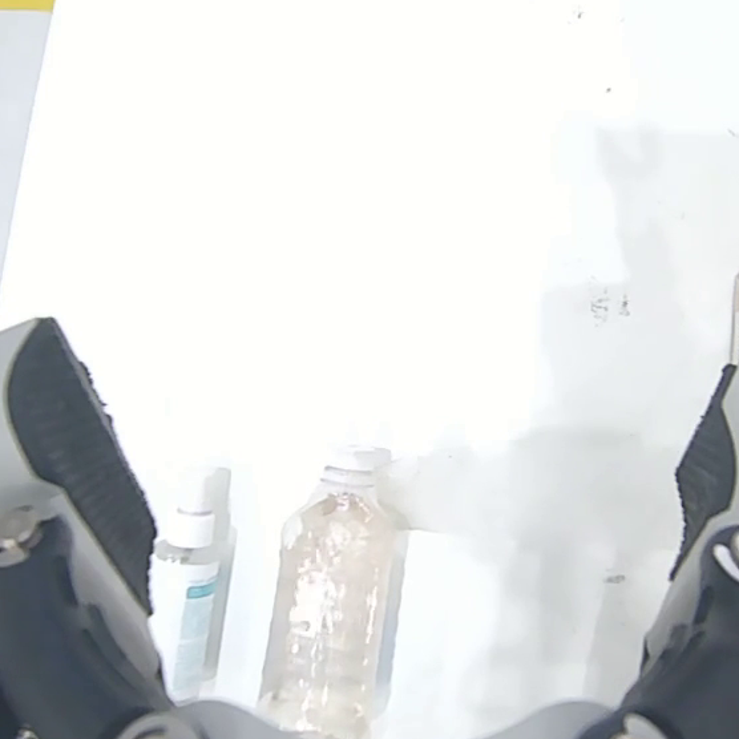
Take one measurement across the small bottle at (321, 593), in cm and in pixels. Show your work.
True size ≈ 6.5 cm
Endpoints: (277, 587), (386, 602)
Size in pixels = √((386 − 277)² + (602 − 587)²) = 110 px
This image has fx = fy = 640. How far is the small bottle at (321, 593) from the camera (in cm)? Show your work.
Depth = focal length × true size / size in pixels = 640 × 6.5 / 110 = 37.8 cm
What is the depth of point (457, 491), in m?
0.397
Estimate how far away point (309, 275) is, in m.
0.417
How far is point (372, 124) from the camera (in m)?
0.422
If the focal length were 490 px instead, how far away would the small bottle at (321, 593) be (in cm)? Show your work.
Depth = focal length × true size / size in pixels = 490 × 6.5 / 110 = 29.0 cm
